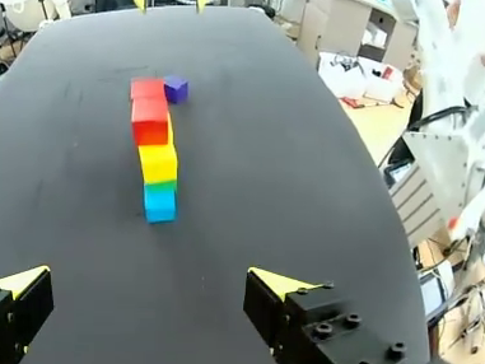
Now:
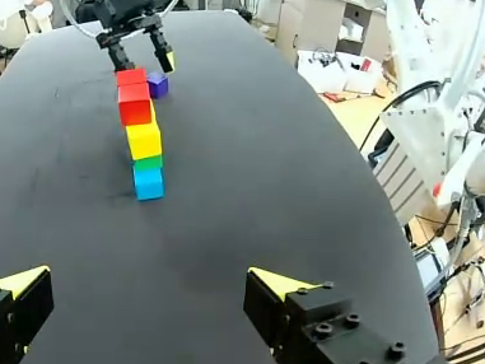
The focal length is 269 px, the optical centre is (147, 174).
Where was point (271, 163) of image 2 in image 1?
[293, 188]
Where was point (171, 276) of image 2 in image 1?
[176, 309]
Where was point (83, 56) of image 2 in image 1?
[99, 50]
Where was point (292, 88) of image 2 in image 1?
[315, 98]
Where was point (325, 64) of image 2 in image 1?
[346, 68]
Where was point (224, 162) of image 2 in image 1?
[243, 184]
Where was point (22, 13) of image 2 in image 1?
out of view
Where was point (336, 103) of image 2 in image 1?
[355, 110]
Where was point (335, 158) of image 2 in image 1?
[358, 185]
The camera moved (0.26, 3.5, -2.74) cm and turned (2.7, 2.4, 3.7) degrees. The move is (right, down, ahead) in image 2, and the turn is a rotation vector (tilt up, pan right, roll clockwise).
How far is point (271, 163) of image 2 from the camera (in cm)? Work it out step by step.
In image 1: (293, 188)
Lens distortion: too large to triangulate
Estimated depth ≈ 33.3 cm
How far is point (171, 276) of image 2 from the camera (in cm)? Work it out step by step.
In image 1: (176, 309)
Lens distortion: too large to triangulate
Estimated depth ≈ 25.3 cm
